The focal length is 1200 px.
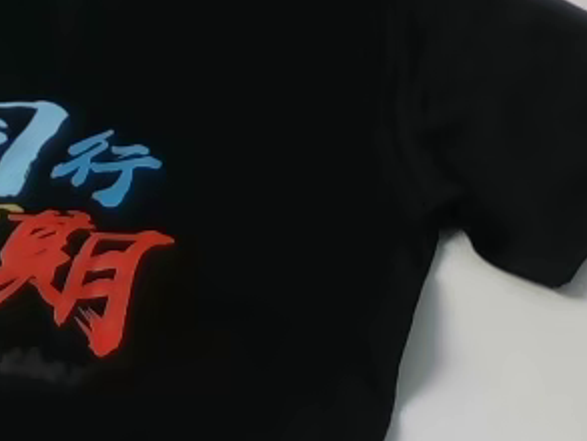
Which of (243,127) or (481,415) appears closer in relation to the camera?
(481,415)

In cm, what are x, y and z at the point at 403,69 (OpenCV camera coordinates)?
(5.3, -7.3, 58.0)

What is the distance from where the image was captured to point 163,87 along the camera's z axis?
573 millimetres

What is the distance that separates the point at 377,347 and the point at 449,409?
0.038 metres

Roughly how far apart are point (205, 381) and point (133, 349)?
0.105ft

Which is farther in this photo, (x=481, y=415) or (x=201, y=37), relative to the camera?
(x=201, y=37)

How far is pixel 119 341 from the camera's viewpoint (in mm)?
468

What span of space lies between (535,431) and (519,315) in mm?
55

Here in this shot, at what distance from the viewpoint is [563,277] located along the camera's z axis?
49.1cm

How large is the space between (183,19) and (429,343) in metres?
0.231

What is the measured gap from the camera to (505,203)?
20.37 inches

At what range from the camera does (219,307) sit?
48.0 centimetres

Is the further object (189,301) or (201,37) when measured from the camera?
(201,37)

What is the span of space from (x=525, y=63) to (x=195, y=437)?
25.8 cm

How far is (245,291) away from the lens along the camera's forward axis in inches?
19.11

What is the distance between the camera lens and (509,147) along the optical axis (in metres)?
0.542

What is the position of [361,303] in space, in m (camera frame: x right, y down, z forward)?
(0.027, 0.033, 0.481)

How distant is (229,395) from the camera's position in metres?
0.452

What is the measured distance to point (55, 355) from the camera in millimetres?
464

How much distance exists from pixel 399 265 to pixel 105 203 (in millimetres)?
129

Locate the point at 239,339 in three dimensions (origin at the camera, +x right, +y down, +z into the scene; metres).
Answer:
(-0.021, 0.046, 0.469)
